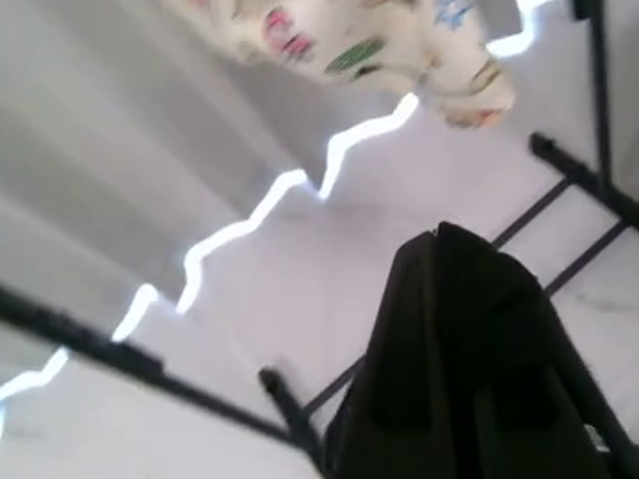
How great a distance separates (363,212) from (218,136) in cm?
39.1

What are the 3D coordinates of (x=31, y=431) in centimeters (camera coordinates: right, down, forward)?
(-63.2, 42.8, 134.6)

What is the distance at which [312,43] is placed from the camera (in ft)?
1.647

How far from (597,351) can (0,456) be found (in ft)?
4.183

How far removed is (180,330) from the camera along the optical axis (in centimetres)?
131.4

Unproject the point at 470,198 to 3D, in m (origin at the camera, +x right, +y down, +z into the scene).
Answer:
(0.313, -0.084, 1.170)

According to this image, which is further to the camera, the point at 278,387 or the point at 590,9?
the point at 278,387

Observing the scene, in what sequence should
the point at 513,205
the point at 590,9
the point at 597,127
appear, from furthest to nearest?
the point at 513,205, the point at 597,127, the point at 590,9

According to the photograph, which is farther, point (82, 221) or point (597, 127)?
point (82, 221)

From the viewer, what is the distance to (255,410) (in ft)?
3.707

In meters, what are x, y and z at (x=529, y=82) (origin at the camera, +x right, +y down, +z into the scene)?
(0.468, -0.348, 1.256)

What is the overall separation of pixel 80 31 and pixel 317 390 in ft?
2.628

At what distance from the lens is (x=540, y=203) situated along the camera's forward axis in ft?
3.600

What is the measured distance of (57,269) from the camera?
1.380m

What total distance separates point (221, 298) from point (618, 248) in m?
0.826

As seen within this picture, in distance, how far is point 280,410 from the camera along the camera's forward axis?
3.554ft

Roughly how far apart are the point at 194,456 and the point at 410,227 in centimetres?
62.1

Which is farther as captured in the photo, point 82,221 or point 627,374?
point 82,221

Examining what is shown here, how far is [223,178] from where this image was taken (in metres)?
1.456

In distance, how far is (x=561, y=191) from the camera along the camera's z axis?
109.0 cm

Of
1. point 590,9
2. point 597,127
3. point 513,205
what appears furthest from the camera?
point 513,205

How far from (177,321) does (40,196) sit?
0.377 metres

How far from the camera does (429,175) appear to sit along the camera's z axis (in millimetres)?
1241
